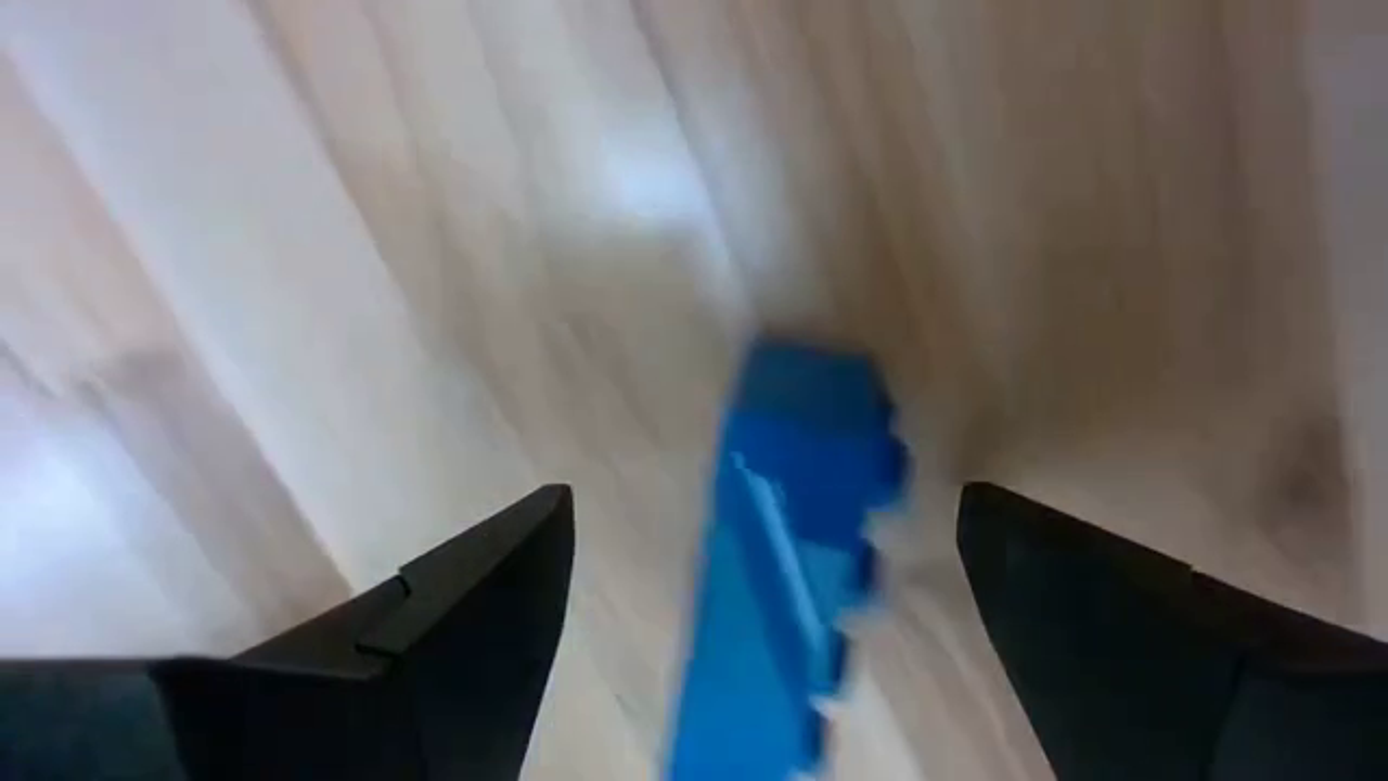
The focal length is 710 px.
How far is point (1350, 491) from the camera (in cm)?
10.6
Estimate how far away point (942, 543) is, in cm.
11.9
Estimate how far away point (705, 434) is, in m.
0.12
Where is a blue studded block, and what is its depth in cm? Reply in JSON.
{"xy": [792, 552], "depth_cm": 10.1}
